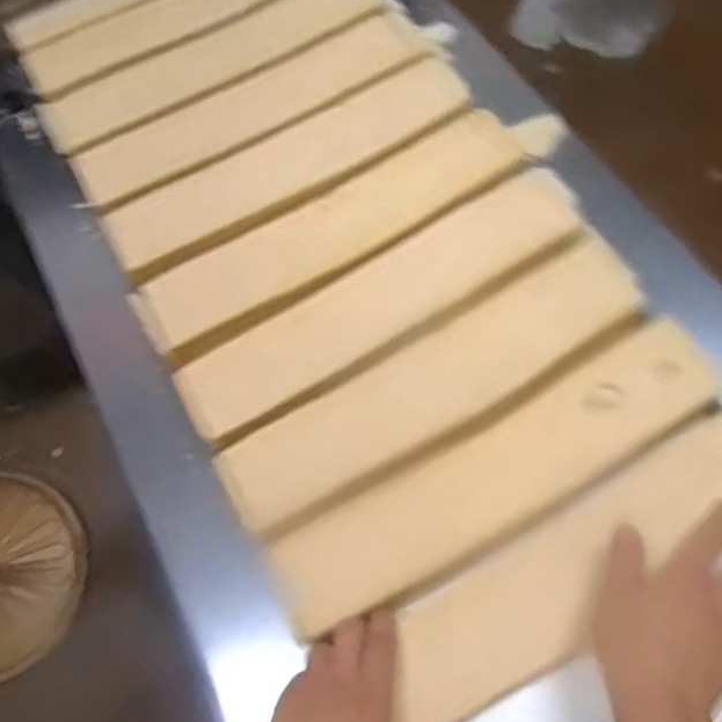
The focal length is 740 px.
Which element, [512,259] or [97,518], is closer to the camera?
[512,259]

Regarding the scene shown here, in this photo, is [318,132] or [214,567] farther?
[318,132]

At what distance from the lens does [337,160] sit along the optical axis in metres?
0.739

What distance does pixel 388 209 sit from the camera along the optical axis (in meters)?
0.675

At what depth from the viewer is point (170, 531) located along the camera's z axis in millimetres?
637

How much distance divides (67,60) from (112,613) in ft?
3.922

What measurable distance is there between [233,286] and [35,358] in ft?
3.475

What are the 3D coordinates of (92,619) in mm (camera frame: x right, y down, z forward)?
(-579, 556, 1574)

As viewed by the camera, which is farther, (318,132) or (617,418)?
(318,132)

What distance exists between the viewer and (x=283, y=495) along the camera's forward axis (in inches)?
22.79

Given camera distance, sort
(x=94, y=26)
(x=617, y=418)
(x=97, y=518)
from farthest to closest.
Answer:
(x=97, y=518) → (x=94, y=26) → (x=617, y=418)

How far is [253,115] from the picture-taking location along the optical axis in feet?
2.433

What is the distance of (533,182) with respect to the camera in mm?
660

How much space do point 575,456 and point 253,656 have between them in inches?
12.42

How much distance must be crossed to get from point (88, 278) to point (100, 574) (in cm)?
101.2

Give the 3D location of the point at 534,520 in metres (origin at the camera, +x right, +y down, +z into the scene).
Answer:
(0.134, 0.123, 0.570)

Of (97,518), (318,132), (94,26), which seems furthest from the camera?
(97,518)

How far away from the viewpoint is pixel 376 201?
2.238 feet

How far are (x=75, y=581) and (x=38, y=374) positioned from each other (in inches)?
17.51

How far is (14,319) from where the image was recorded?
1.424m

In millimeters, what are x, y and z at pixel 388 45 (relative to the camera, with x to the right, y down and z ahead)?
(29, -332, 779)

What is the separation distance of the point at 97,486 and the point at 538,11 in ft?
5.402

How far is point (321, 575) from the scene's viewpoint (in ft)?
1.816
